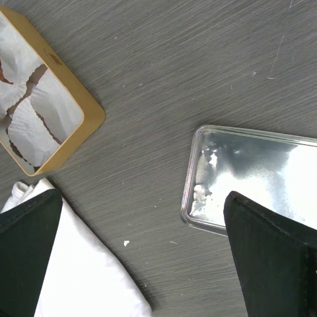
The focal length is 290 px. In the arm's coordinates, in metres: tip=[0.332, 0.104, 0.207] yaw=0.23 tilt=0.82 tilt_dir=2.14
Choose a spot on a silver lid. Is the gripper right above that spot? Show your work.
Silver lid: at (285, 181)
Spot straight below the gripper: (199, 159)
Gap right in the image ≈ 0.092 m
Gap up in the image ≈ -0.022 m
Image right, in the arm's axes = (cos(yaw), sin(yaw)) = (cos(0.23), sin(0.23)) = (0.974, 0.228)
Image up, in the arm's axes = (-sin(yaw), cos(yaw)) = (-0.228, 0.974)
Move = gap right × image right + gap up × image up = 0.092 × (0.974, 0.228) + (-0.022) × (-0.228, 0.974) = (0.095, 0.000) m
Target = tip + move = (0.332, 0.104) + (0.095, 0.000) = (0.427, 0.104) m
Distance to move = √(0.095² + 0.000²) = 0.095 m
Lined up (within 0.02 m)? 0.095 ≥ 0.02, so no
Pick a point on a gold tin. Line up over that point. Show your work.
Gold tin: at (67, 147)
Spot straight below the gripper: (199, 159)
Gap right in the image ≈ -0.154 m
Gap up in the image ≈ 0.014 m
Image right, in the arm's axes = (cos(yaw), sin(yaw)) = (cos(0.23), sin(0.23)) = (0.974, 0.228)
Image up, in the arm's axes = (-sin(yaw), cos(yaw)) = (-0.228, 0.974)
Move = gap right × image right + gap up × image up = -0.154 × (0.974, 0.228) + 0.014 × (-0.228, 0.974) = (-0.153, -0.021) m
Target = tip + move = (0.332, 0.104) + (-0.153, -0.021) = (0.179, 0.083) m
Distance to move = √((-0.153)² + (-0.021)²) = 0.154 m
Lined up to begin with (within 0.02 m)? 0.154 ≥ 0.02, so no
